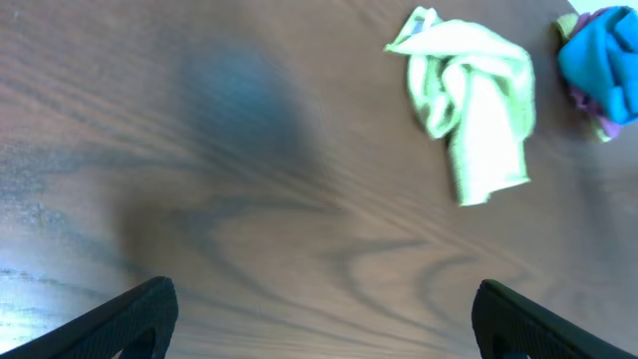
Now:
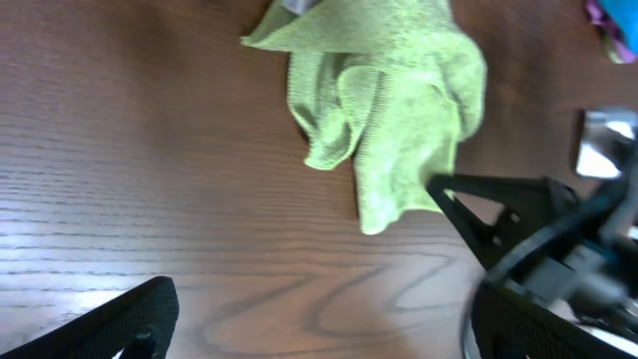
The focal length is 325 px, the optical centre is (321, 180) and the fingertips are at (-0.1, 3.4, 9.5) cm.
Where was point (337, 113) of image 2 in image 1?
[443, 95]
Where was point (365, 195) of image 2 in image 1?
[464, 169]
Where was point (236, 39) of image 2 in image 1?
[382, 47]
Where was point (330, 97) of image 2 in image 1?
[437, 89]
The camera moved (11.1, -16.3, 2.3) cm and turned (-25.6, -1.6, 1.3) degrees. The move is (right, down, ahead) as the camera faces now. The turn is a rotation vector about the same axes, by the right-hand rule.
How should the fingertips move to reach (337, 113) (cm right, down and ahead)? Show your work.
Same point in image 1: (443, 95)
Lens distortion: small
Corrected for the turn = (443, 95) rotated by (25.6, 1.6, -1.3) degrees = (484, -102)
Disparity in y = -102 − 113 = -215 px
Pixels from centre = -102 − 180 = -282 px
Depth = (focal length × move down − pixels from centre × move ahead) / disparity = (325 × (-16.3) − (-282) × 2.3) / (-215) = (-5297.5 − (-648.6)) / (-215) = -4648.9 / (-215) = 21.6 cm
Right of the camera = (x − centre x) × depth / focal length = (337 − 321) × 21.6 / 325 = 1.1 cm
Down from the camera = (y − centre y) × depth / focal length = (113 − 180) × 21.6 / 325 = -4.5 cm
From the fingertips = (right, down, depth) − fingertips = (1.1, -4.5, 21.6) − (-0.1, 3.4, 9.5) = (1.2, -7.9, 12.1) cm
Between the fingers? no
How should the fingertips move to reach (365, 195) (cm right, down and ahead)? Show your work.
Same point in image 1: (464, 169)
Lens distortion: small
Corrected for the turn = (464, 169) rotated by (25.6, 1.6, -1.3) degrees = (493, 5)
Disparity in y = 5 − 195 = -190 px
Pixels from centre = 5 − 180 = -175 px
Depth = (focal length × move down − pixels from centre × move ahead) / disparity = (325 × (-16.3) − (-175) × 2.3) / (-190) = (-5297.5 − (-402.5)) / (-190) = -4895 / (-190) = 25.8 cm
Right of the camera = (x − centre x) × depth / focal length = (365 − 321) × 25.8 / 325 = 3.5 cm
Down from the camera = (y − centre y) × depth / focal length = (195 − 180) × 25.8 / 325 = 1.2 cm
From the fingertips = (right, down, depth) − fingertips = (3.5, 1.2, 25.8) − (-0.1, 3.4, 9.5) = (3.6, -2.2, 16.3) cm
Between the fingers? no
